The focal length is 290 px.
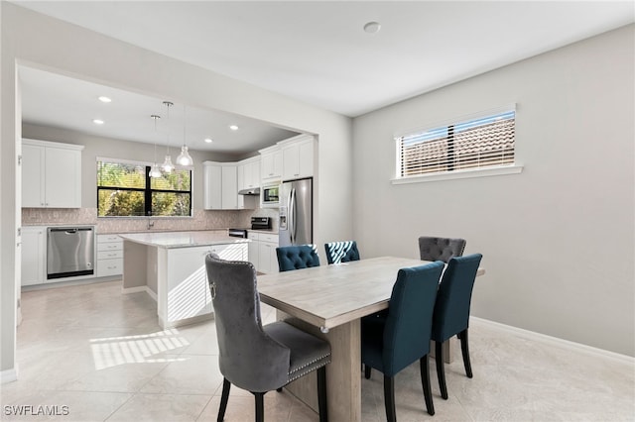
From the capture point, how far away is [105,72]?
2.45m

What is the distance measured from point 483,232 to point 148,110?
15.2 ft

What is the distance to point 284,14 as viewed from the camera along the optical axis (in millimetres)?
2234

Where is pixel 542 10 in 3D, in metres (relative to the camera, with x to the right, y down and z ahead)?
(1.69, -1.51, 2.19)

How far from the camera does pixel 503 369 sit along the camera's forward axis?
2277 millimetres

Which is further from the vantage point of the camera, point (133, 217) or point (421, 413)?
point (133, 217)

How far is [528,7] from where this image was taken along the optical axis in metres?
2.16

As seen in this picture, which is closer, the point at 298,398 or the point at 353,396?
the point at 353,396

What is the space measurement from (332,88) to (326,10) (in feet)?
4.44

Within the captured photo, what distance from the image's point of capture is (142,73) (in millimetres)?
2627

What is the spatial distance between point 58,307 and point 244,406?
3.50 meters

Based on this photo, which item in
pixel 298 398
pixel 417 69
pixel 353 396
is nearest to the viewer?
pixel 353 396

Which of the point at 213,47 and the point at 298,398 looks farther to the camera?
the point at 213,47

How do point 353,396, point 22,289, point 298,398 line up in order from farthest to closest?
point 22,289 > point 298,398 > point 353,396

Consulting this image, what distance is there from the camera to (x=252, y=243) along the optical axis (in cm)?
589

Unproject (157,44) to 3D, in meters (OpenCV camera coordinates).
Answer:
(-1.42, -1.48, 2.59)

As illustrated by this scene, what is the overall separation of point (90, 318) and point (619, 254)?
5.30 m

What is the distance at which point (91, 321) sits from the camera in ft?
10.8

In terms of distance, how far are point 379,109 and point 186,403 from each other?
401 cm

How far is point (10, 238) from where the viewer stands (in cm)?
207

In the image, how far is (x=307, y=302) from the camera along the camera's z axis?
4.97 feet

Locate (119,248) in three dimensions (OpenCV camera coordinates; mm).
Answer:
(-3683, 692, 5426)

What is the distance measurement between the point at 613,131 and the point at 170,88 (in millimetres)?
3927
